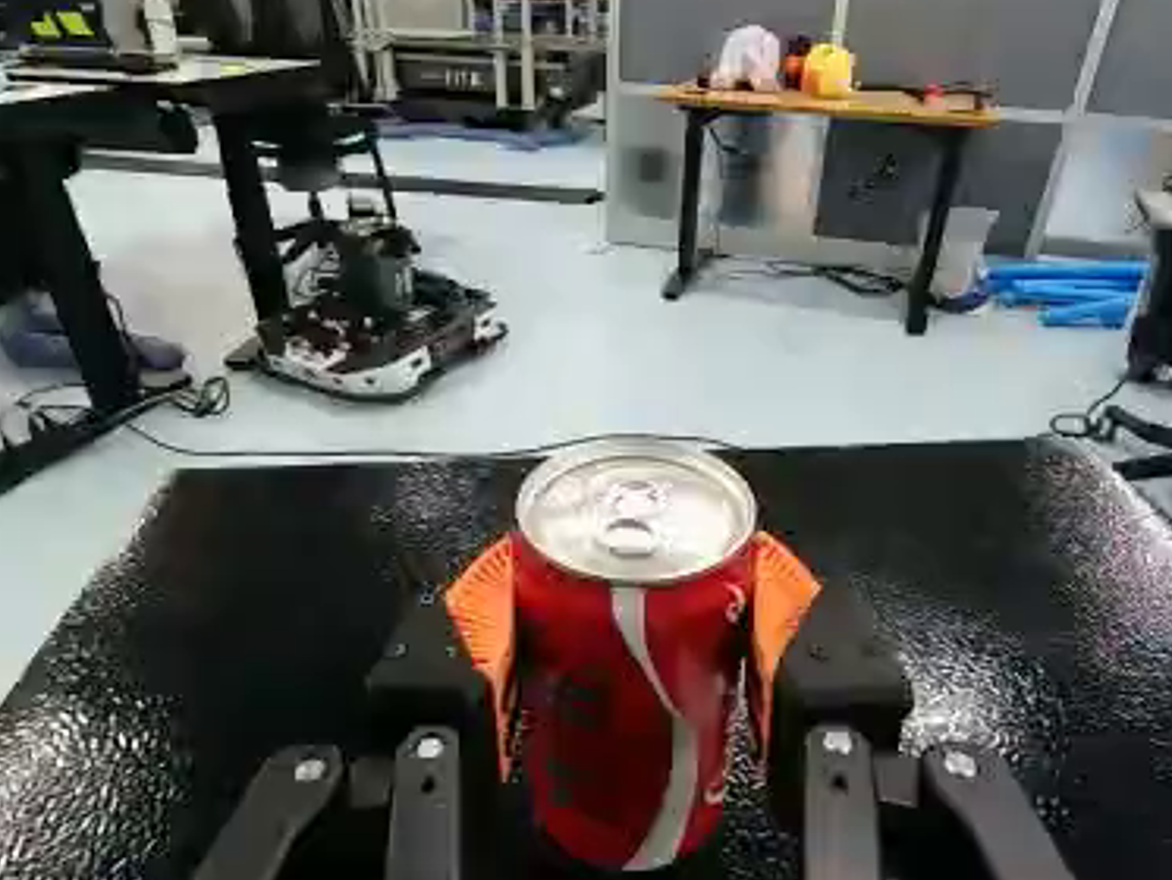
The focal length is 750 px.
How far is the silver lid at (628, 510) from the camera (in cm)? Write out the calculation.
True size ≈ 5.3 cm
Endpoints: (516, 510), (755, 510)
Apparent size = 755 - 516 = 239 px
Distance from the camera = focal length * true size / apparent size = 750 * 5.3 / 239 = 16.6 cm
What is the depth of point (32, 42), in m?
1.696
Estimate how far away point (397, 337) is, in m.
2.054
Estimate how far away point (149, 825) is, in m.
0.206
